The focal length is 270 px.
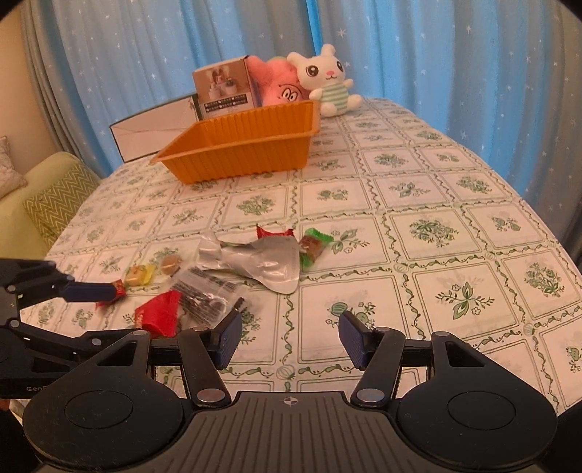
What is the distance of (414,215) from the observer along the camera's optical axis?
28.4 cm

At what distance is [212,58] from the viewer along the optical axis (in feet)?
2.578

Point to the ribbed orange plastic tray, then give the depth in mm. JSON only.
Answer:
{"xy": [240, 146], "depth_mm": 365}

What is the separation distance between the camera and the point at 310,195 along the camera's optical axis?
346 mm

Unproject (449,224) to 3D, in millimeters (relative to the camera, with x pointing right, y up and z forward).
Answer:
(175, 30, 263)

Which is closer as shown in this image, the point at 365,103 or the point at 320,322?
the point at 320,322

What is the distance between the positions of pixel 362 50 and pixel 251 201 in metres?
0.636

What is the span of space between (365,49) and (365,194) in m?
0.602

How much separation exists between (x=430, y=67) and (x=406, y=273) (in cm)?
79.4

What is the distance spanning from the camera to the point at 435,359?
0.068 metres

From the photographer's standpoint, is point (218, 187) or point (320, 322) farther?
point (218, 187)

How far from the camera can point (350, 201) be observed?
32.4 cm

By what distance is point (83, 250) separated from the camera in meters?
0.363

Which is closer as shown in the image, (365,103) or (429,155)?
(429,155)

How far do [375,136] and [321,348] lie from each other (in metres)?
0.410

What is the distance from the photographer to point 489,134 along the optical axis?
0.664 m

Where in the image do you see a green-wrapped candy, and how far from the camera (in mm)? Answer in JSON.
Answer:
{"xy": [313, 247], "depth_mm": 259}

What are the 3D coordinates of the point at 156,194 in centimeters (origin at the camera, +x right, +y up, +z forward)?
(-24.3, 10.3, 44.6)

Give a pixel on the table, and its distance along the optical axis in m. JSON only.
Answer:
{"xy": [418, 189], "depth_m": 0.320}

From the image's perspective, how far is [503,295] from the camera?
0.185 meters
